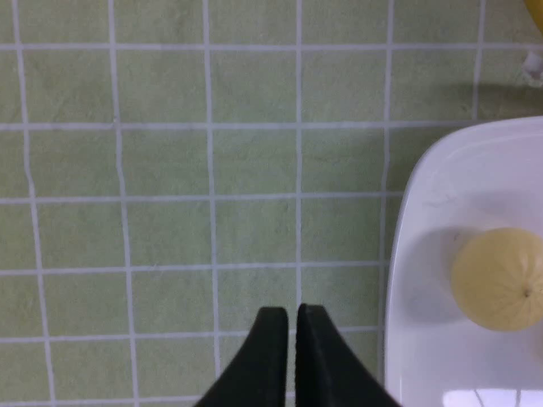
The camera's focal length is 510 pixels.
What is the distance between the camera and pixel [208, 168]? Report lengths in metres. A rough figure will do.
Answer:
It's roughly 0.28 m from the lens.
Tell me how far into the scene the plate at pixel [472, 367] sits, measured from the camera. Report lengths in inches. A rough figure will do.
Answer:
It's 12 in away.
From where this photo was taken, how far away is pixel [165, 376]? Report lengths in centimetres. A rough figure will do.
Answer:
About 30 cm from the camera.
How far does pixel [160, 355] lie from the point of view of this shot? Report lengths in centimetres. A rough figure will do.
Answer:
Around 30 cm.
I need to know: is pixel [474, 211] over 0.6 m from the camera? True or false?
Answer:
false
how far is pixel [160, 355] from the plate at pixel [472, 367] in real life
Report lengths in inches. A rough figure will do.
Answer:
The distance is about 7 in.
